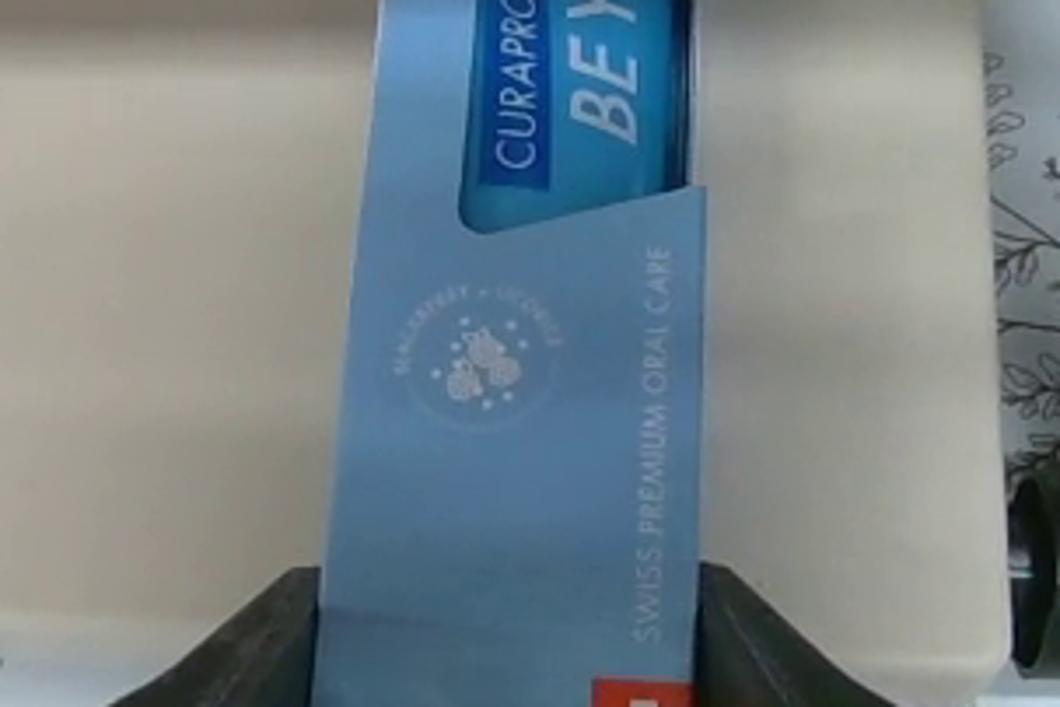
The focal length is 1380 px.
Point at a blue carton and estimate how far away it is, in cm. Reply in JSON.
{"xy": [505, 635], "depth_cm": 12.9}
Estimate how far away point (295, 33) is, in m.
0.196
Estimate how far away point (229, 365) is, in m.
0.180
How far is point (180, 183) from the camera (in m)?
0.190
